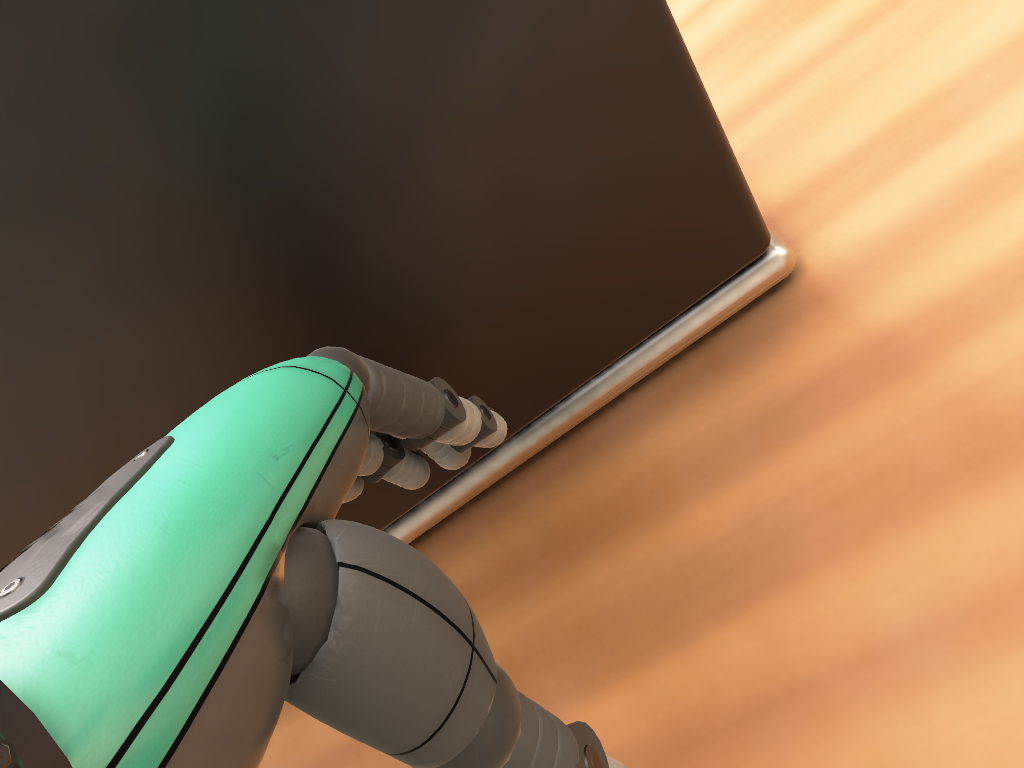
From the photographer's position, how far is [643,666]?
0.239 meters

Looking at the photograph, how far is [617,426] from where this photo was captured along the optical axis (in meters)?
0.290

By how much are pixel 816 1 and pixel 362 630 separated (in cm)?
38.3

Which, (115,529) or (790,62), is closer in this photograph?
(115,529)

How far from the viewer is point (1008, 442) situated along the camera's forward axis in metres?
0.202

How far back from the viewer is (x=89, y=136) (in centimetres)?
14.9

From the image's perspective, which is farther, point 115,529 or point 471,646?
point 471,646

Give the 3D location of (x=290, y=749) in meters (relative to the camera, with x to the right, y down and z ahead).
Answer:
(-0.116, 0.191, 0.323)

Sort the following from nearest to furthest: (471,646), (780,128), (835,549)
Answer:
1. (471,646)
2. (835,549)
3. (780,128)

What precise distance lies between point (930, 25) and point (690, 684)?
307mm

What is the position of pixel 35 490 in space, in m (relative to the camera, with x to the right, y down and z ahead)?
(-0.172, 0.039, 0.223)

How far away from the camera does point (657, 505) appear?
0.862 ft

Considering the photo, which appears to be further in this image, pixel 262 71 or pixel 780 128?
pixel 780 128

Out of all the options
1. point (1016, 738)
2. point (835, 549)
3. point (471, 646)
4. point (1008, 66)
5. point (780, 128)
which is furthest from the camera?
point (780, 128)

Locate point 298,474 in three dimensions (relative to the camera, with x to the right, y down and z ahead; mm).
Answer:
(-35, 15, 100)

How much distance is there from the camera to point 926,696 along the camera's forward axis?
0.188 meters

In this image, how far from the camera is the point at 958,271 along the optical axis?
0.233 meters

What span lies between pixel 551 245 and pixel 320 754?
276 millimetres

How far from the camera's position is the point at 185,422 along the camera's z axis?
0.116 metres

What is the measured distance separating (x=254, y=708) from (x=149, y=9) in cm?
14.3

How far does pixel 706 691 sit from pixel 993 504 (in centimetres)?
11.4

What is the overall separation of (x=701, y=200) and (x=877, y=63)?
0.489 ft

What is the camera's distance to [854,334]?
0.245 metres
